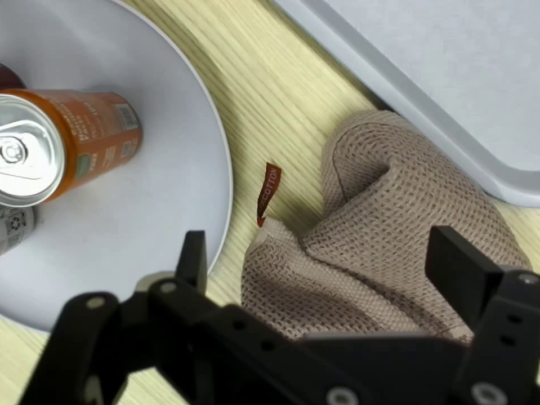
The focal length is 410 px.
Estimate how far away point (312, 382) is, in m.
0.072
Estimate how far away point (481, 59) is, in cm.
24.9
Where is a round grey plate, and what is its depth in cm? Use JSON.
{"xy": [81, 44], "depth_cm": 27.9}
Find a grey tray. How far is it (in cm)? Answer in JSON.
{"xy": [480, 65], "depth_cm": 25.0}
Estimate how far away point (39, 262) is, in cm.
33.3
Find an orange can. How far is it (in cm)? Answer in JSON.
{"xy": [44, 138], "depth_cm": 19.2}
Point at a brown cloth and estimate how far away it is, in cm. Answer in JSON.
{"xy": [337, 279], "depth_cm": 26.5}
